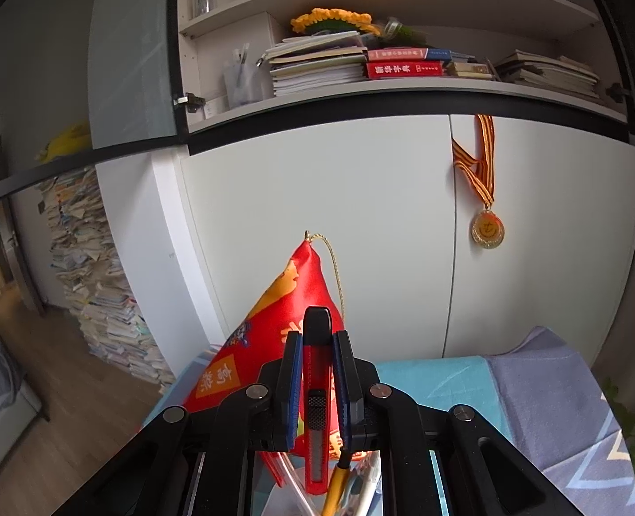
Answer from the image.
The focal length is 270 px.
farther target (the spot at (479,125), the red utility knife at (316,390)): The spot at (479,125).
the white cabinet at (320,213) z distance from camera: 48.0 cm.
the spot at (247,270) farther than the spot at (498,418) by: 36.3 cm.
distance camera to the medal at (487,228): 40.1 cm.
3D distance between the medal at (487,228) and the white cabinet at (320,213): 29.8 cm.
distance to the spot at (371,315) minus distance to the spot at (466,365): 25.3 cm.
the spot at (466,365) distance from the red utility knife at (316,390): 27.0 cm.
